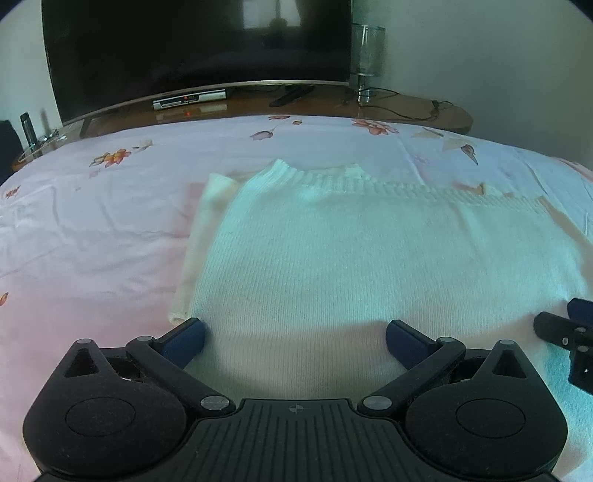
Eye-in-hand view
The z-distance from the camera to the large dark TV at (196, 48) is 0.65 m.
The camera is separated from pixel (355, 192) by 0.23 m.
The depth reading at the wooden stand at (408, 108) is 0.77 m.
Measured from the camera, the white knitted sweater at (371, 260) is 0.18 m away.
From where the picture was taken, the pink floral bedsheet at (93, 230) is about 0.21 m away.
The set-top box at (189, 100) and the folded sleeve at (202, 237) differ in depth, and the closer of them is the folded sleeve.
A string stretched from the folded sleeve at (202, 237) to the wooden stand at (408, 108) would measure 0.87 m.
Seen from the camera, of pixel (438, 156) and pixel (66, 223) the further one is pixel (438, 156).
